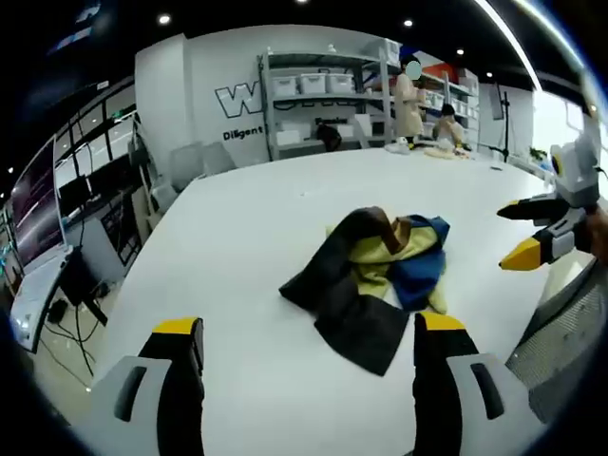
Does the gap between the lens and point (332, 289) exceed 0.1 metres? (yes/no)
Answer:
Yes
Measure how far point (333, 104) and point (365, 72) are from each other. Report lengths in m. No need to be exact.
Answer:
0.8
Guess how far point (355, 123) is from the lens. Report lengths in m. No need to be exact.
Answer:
2.2
